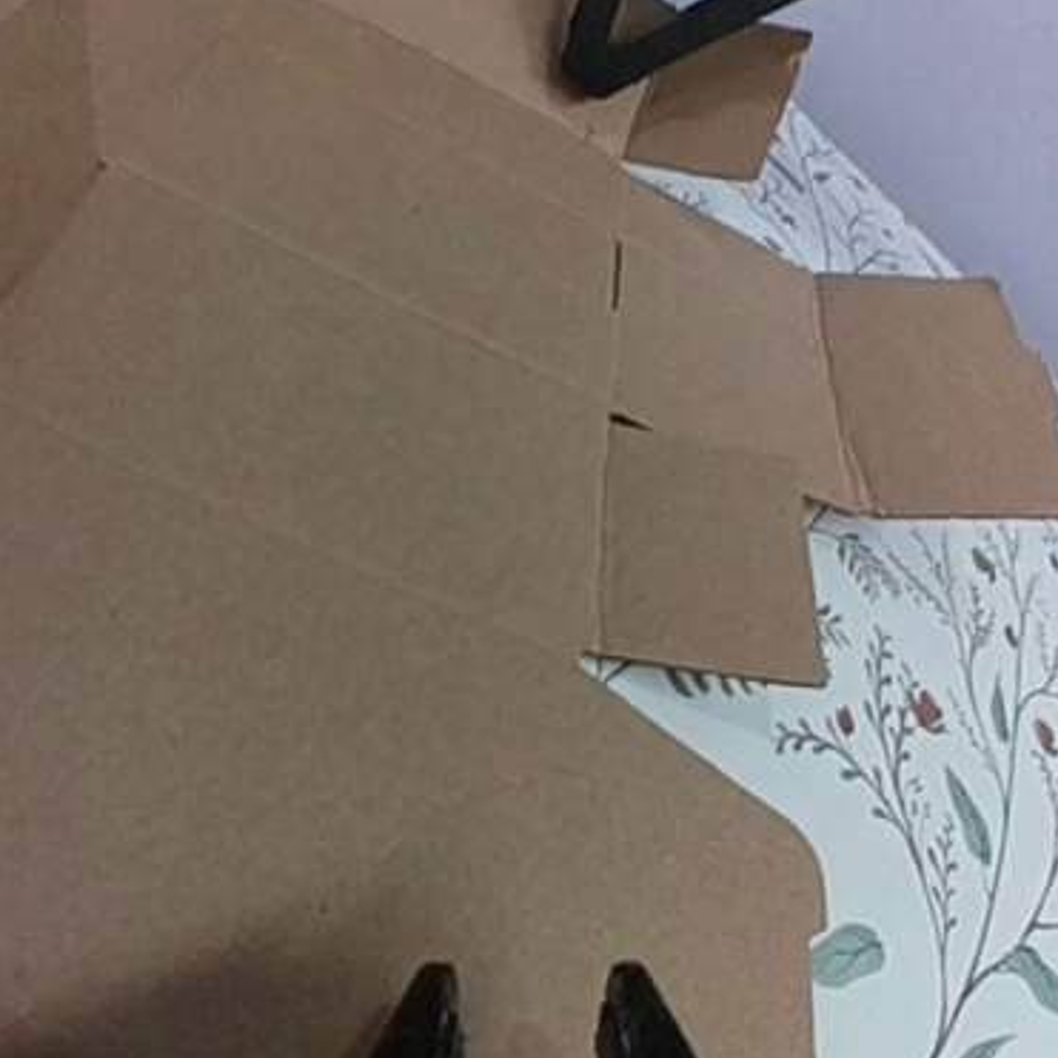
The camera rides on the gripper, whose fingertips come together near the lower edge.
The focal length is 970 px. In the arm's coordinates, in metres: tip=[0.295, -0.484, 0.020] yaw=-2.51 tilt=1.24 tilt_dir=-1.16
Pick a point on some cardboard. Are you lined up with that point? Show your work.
Cardboard: at (104, 705)
Spot straight below the gripper: (454, 1035)
Offset right in the image ≈ -0.049 m
Offset up in the image ≈ 0.030 m
Image right, in the arm's axes = (cos(yaw), sin(yaw)) = (cos(-2.51), sin(-2.51)) = (-0.807, -0.590)
Image up, in the arm's axes = (-sin(yaw), cos(yaw)) = (0.590, -0.807)
Move = offset right · image right + offset up · image up = -0.049 · (-0.807, -0.590) + 0.030 · (0.590, -0.807) = (0.057, 0.005) m
Goal = tip + move = (0.295, -0.484) + (0.057, 0.005) = (0.352, -0.479) m
Length of the move = √(0.057² + 0.005²) = 0.057 m
Lined up (within 0.02 m)? 0.057 ≥ 0.02, so no
